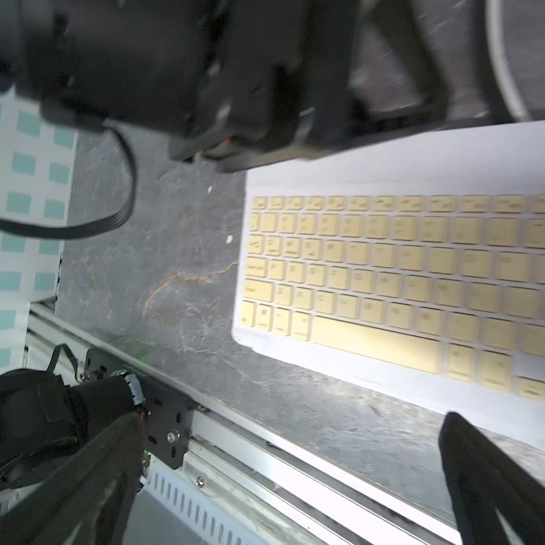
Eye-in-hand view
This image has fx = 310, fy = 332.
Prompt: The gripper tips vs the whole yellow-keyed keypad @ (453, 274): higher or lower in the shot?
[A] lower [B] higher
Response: [A] lower

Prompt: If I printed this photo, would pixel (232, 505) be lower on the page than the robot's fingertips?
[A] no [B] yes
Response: [B] yes

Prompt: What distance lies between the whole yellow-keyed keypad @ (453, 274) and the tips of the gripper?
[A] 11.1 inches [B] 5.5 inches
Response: [B] 5.5 inches

